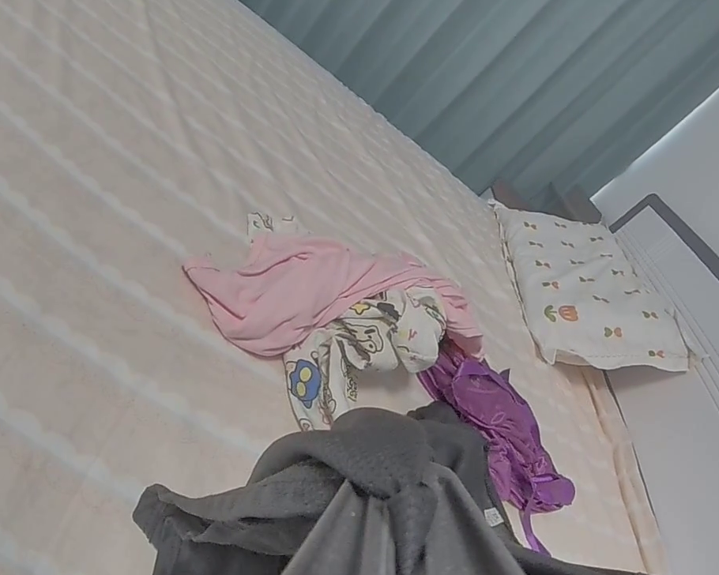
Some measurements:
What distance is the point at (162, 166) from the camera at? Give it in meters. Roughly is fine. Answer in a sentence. In camera coordinates, the point at (162, 166) has a depth of 0.47 m.
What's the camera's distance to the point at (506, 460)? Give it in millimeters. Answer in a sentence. In camera coordinates, the point at (506, 460) has a depth of 484 mm.
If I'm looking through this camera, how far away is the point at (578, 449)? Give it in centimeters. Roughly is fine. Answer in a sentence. The estimated depth of the point at (578, 449) from the camera is 69 cm.
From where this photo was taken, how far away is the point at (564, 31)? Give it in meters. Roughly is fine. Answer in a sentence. The point at (564, 31) is at a depth of 1.21 m.
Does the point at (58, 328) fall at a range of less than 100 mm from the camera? No.
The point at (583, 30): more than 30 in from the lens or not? Yes.
